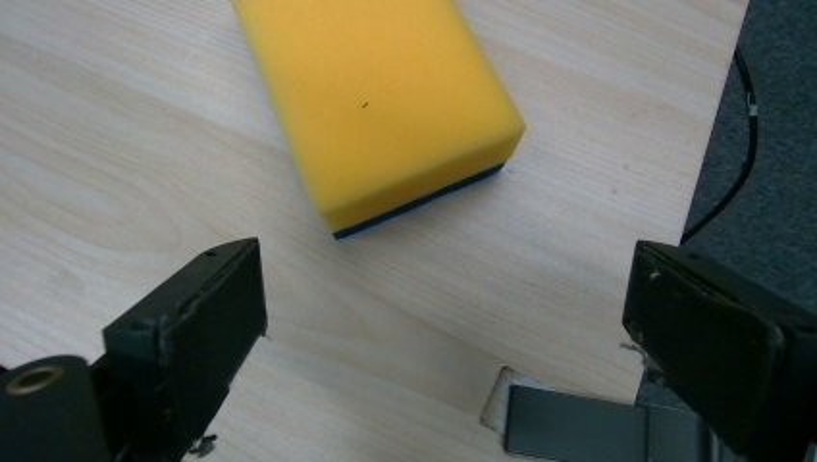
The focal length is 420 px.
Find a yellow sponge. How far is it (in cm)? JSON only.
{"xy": [401, 120], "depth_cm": 12.6}
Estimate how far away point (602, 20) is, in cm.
17.6
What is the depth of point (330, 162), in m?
0.122
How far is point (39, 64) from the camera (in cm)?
17.1
